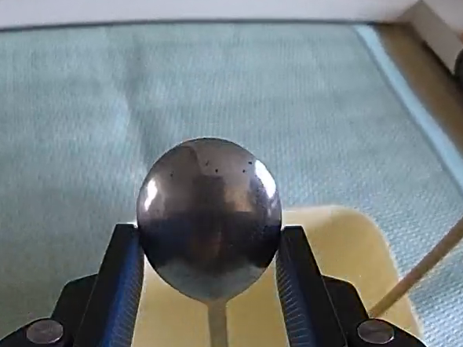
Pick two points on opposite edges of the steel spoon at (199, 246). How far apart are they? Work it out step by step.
Physical size: about 3.4 cm
Edge pixels: (137, 220), (263, 273)
Size in pixels = sqrt((263 - 137)^2 + (273 - 220)^2) = 137 px
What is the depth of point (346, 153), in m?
0.50
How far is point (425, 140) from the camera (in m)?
0.54
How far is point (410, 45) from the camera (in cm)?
68.9
